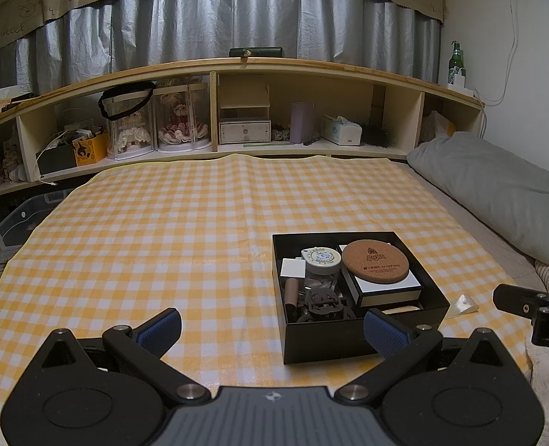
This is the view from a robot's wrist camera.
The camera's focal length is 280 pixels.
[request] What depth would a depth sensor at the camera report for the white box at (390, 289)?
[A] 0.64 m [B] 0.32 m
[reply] [B] 0.32 m
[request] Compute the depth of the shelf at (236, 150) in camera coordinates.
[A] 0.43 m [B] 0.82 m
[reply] [B] 0.82 m
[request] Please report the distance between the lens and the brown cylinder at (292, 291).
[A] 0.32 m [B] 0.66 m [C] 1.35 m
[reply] [A] 0.32 m
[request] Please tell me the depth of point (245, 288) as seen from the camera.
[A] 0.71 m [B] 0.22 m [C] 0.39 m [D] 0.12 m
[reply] [C] 0.39 m
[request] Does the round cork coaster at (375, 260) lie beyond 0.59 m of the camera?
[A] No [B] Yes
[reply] [A] No
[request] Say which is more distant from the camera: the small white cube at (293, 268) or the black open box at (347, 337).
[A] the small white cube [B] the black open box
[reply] [A] the small white cube
